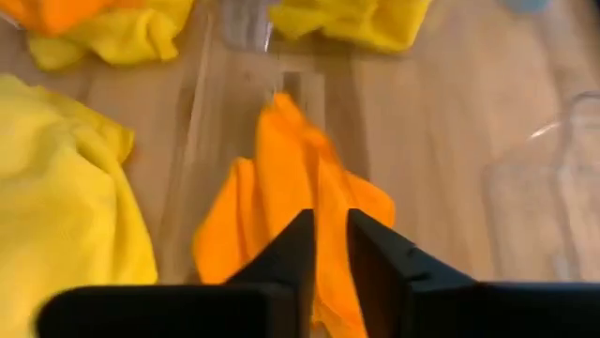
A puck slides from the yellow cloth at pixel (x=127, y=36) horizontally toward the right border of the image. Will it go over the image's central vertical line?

yes

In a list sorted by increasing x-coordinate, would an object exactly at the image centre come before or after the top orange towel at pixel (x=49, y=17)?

after

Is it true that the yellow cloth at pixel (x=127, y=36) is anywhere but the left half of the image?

no

